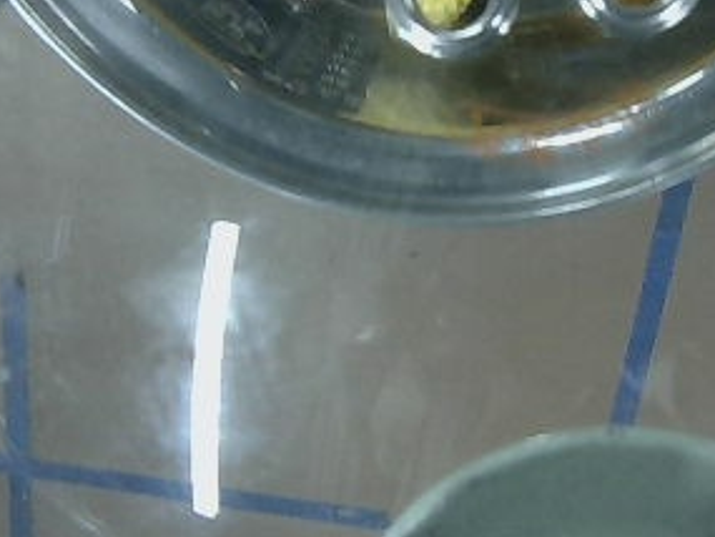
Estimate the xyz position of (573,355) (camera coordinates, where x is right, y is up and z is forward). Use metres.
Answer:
(0.085, -0.034, 0.456)

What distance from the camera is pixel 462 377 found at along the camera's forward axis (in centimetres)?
46.8

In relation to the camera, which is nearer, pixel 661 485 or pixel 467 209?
pixel 661 485

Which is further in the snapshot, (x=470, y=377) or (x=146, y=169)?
(x=470, y=377)

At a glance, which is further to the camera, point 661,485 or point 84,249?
point 84,249

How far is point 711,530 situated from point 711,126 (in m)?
0.15

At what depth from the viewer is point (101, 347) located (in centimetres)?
45.3

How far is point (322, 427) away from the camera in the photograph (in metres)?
0.47

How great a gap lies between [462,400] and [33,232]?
0.569ft

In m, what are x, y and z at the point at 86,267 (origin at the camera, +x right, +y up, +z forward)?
(-0.096, 0.001, 0.439)

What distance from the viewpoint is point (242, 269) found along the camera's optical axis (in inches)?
17.36

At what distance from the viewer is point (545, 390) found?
46.5 cm

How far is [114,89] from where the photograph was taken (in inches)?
11.13

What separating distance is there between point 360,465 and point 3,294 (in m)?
0.15

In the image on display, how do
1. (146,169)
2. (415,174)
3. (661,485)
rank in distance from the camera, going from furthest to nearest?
(146,169), (415,174), (661,485)

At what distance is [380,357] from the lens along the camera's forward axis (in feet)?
1.52

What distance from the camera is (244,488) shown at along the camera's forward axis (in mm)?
467

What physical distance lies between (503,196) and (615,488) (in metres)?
0.15

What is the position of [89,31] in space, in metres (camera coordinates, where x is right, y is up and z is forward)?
(-0.060, 0.054, 0.274)

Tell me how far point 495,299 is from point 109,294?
0.14 metres

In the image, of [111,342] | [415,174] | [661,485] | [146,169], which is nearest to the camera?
[661,485]

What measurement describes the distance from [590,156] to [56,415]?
0.26m

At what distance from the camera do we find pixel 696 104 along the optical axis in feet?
0.89
